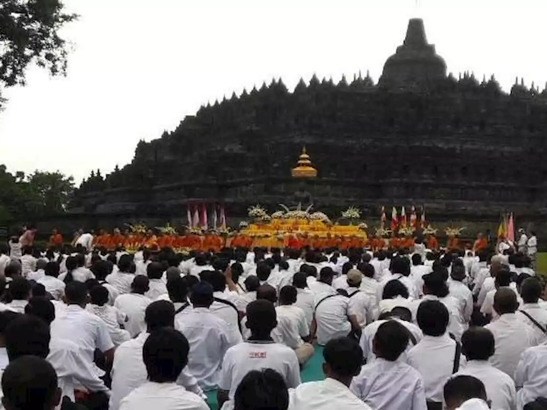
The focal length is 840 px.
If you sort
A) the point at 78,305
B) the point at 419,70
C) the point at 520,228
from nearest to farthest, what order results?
the point at 78,305 → the point at 520,228 → the point at 419,70

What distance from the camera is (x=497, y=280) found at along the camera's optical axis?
11.4 m

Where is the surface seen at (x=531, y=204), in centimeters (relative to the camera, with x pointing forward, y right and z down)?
(4842, 1477, -1)

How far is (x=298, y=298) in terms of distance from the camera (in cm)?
1191

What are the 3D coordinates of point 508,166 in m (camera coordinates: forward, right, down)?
(49.37, 13.70, -2.26)

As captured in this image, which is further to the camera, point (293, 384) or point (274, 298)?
point (274, 298)

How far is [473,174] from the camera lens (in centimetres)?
4826

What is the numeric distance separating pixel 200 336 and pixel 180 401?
3.66 meters

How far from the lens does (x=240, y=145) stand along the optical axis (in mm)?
49328

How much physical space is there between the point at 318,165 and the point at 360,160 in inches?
108

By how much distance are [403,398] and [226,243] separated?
810 inches

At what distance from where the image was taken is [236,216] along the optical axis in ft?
123

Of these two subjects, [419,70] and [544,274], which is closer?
[544,274]

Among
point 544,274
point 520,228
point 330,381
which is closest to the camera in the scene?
point 330,381

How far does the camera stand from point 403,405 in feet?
19.8

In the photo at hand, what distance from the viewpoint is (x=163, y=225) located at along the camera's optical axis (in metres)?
41.8

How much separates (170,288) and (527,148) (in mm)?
45984

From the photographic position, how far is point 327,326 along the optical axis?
38.0ft

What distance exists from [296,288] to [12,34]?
15.7m

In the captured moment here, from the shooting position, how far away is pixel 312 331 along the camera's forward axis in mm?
12060

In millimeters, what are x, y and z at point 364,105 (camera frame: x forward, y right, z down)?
(51145, 5487, -6001)

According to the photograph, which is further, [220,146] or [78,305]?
[220,146]

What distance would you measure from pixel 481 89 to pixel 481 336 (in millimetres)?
49438
